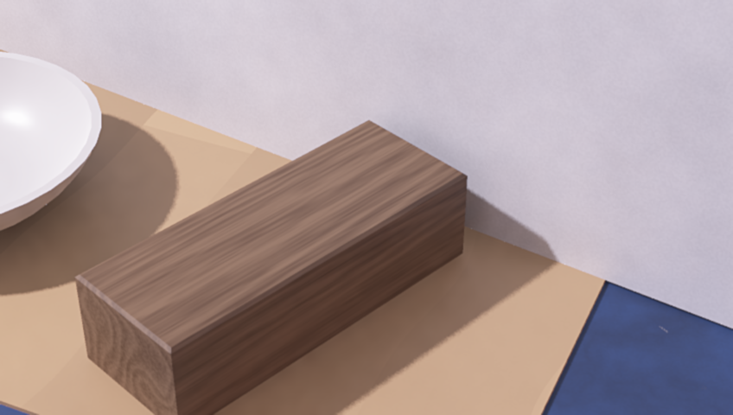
Quick check: how far is the block near column 270, row 271 from the spot at pixel column 202, row 92?
Answer:
11.5 cm
If I'm looking through this camera, how far away is the spot at pixel column 202, row 92?
Answer:
44.5 cm
Which is farther from the spot the photo was taken from, the spot at pixel column 176, row 400 or the spot at pixel column 353, row 98?
Answer:
the spot at pixel column 353, row 98
Distance from the spot at pixel column 302, row 320 to the spot at pixel column 724, row 124?
Answer:
11.9 cm
Which would the camera see as farther away: the spot at pixel column 92, row 23 or the spot at pixel column 302, row 320?
Answer:
the spot at pixel column 92, row 23
From the camera, how far is the block near column 270, row 271?
Answer:
34.7 cm
Can you measure the spot at pixel column 92, row 23 to the spot at pixel column 353, row 98?
Answer:
10.5 cm
